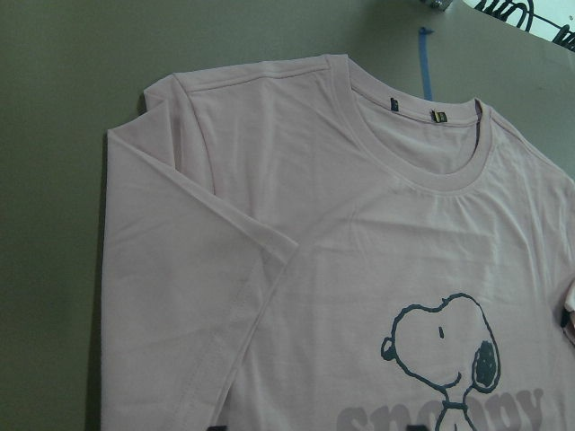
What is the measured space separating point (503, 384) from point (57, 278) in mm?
344

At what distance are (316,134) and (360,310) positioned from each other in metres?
0.14

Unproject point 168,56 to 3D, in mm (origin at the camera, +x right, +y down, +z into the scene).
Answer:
(-81, -110, 285)

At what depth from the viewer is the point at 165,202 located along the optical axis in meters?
0.26

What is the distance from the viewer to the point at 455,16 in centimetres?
44.7

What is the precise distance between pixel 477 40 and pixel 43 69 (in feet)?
1.39

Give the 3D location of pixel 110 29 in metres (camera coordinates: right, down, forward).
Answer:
(-0.115, -0.123, 0.271)

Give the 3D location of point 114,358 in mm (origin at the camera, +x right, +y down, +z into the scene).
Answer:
(-93, 76, 224)

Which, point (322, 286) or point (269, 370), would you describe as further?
point (322, 286)

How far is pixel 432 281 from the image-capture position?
0.34m

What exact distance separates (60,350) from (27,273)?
0.144 ft

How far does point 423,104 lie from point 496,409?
26.9 cm

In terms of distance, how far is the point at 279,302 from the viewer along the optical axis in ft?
0.91

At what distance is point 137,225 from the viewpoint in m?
0.25

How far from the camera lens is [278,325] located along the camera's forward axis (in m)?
0.27

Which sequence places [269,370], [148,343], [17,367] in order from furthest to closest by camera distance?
[269,370] > [148,343] > [17,367]

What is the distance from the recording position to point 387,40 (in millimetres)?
389

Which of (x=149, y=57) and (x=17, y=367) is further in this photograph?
(x=149, y=57)

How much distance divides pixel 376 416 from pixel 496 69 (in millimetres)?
384

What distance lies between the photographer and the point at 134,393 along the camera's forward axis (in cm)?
22.4

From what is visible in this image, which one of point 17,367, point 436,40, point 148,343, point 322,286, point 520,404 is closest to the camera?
point 17,367

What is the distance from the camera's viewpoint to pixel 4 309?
0.21 metres

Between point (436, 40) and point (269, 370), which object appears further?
point (436, 40)
